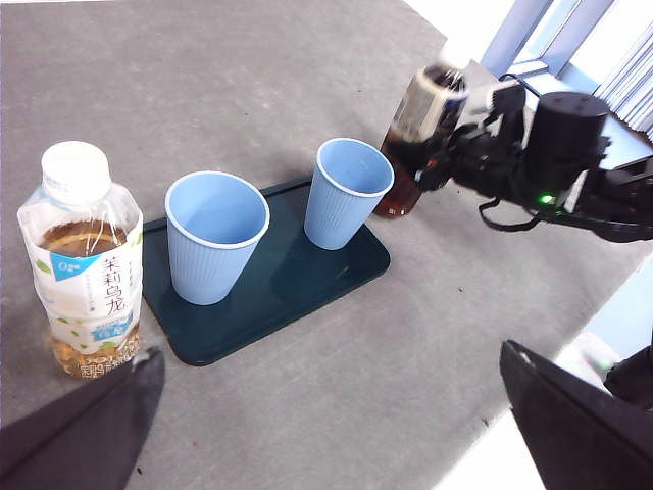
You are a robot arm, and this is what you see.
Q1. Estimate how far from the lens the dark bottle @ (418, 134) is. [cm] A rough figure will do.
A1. 51 centimetres, roughly.

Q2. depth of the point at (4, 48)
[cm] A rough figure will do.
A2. 58 centimetres from the camera.

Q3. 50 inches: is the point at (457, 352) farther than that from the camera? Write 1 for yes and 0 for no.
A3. 0

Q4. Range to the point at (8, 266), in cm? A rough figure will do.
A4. I'd say 42 centimetres.

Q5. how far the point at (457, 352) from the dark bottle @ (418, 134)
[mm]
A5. They're about 249 millimetres apart.

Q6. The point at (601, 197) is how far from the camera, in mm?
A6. Around 445 millimetres.

